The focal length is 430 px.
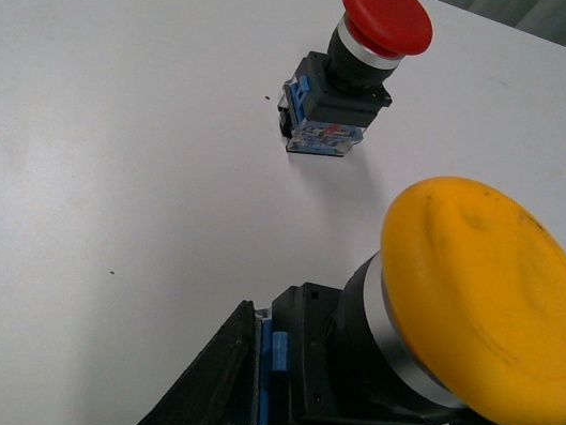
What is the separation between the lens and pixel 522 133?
291 millimetres

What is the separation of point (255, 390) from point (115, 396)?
62mm

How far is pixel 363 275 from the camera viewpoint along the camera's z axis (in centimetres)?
7.7

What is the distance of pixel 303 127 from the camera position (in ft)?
0.611

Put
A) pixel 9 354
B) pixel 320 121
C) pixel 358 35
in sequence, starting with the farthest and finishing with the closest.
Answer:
1. pixel 320 121
2. pixel 358 35
3. pixel 9 354

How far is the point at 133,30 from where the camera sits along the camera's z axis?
19.8cm

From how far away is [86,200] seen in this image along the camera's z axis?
0.154 meters

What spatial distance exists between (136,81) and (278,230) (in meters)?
0.089

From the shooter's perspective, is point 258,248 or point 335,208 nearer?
point 258,248

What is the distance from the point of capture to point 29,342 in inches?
5.06

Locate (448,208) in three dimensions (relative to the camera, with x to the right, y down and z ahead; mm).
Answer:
(26, -1, 66)

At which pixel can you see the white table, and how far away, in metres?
(101, 119), 0.172 metres

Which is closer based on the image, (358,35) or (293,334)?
(293,334)

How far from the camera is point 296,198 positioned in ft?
0.623

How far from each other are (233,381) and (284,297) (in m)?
0.026

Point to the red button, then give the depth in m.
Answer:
[351, 77], 0.166 m

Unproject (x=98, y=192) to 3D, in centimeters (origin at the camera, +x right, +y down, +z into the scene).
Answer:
(-6.7, -0.7, 15.8)

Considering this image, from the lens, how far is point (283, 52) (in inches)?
9.06

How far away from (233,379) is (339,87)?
5.10 inches
